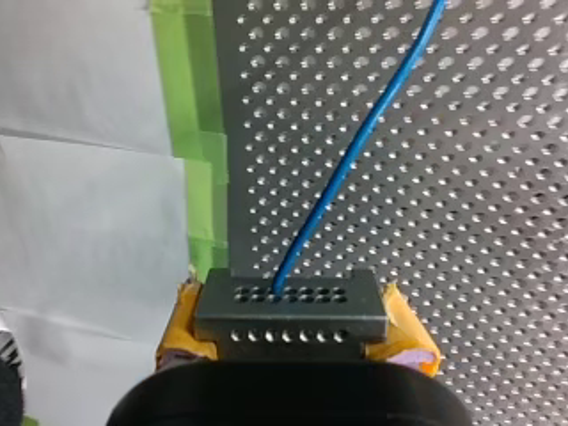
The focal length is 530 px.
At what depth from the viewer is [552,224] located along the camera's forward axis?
1.384ft

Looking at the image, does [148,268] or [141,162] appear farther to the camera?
[148,268]

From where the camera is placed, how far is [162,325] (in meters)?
0.582

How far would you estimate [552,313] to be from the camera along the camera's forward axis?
0.458m

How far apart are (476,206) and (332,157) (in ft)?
0.399

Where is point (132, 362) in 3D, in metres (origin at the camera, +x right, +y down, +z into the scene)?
(-0.179, 0.177, 0.625)

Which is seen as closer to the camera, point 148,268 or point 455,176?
point 455,176

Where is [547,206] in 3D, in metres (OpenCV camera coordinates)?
(0.205, -0.005, 0.417)

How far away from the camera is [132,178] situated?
0.499m

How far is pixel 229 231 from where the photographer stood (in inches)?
19.60

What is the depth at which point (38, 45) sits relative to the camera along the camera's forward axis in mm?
459

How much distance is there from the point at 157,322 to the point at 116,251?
9.2 centimetres

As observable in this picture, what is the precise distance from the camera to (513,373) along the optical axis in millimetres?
497

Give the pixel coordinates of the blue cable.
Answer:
(357,151)

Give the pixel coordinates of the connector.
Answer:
(290, 307)

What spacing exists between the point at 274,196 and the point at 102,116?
0.550 ft

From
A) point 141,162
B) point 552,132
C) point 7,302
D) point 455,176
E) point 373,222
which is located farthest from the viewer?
point 7,302

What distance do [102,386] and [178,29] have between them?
0.455 meters

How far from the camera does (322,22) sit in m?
0.393
